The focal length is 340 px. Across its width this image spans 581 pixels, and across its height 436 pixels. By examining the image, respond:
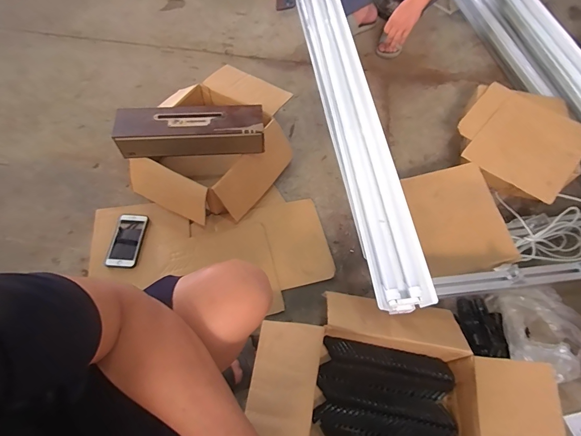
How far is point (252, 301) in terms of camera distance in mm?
430

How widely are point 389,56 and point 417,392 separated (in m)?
1.200

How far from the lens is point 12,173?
3.590ft

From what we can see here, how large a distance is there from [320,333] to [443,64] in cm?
125.8

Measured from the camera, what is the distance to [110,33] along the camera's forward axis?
139.3 centimetres

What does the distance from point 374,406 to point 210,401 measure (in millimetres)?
530

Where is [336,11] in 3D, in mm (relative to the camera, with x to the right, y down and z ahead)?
(162, -735, 1206)

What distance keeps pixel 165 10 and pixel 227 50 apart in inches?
15.25

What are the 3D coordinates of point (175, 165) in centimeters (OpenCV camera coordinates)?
(-35.5, -16.2, 104.9)

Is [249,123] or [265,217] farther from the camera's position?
[265,217]

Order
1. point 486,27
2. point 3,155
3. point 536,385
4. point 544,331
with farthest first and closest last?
1. point 486,27
2. point 3,155
3. point 544,331
4. point 536,385

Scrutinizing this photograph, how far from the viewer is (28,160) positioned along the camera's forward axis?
111.2cm

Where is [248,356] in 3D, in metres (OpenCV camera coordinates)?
(-0.095, 0.316, 0.774)

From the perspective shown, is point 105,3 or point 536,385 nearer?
point 536,385

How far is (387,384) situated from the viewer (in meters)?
0.763

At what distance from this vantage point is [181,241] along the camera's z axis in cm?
95.3

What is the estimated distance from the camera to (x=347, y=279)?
91.3cm

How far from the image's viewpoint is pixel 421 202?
0.946 metres

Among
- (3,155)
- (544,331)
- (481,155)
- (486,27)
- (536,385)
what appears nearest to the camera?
(536,385)

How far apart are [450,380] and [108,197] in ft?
3.382

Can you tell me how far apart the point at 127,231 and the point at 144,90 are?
59.4 centimetres

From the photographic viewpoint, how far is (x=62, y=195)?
103.6 centimetres

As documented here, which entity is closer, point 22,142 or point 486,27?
point 22,142
